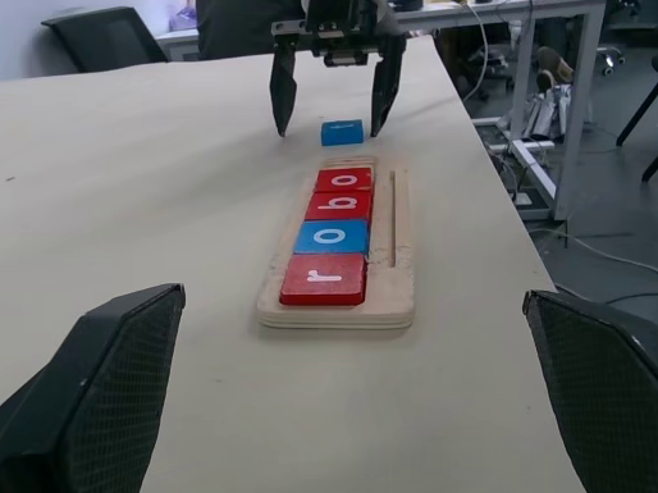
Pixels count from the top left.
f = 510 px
(1) Of the two, the spot at column 100, row 409 and the spot at column 449, row 147, which one is farther back?
Solution: the spot at column 449, row 147
(2) Of the two, the spot at column 138, row 377 and the spot at column 216, row 196, which one is farther back?
Solution: the spot at column 216, row 196
(3) How far is the spot at column 311, row 168 from me, looking through this camera?
Solution: 13.2 in
(4) How far does the spot at column 252, row 163 lie from the point of view of this shot?
Solution: 13.9 in
(5) Is the spot at column 319, row 167 in excess of 30 in from the lens?
Solution: no
(6) What's the 3D distance the spot at column 252, row 163 to the spot at column 138, row 377?
Solution: 11.4 in
